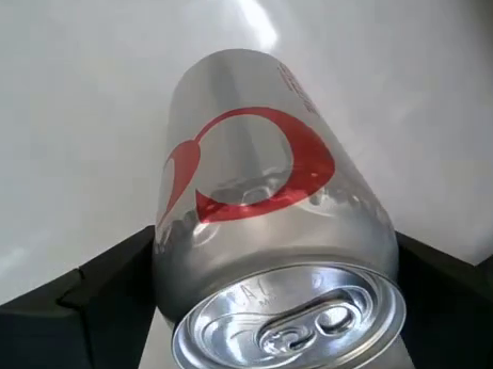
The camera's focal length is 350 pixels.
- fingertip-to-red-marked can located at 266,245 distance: 1.6 inches
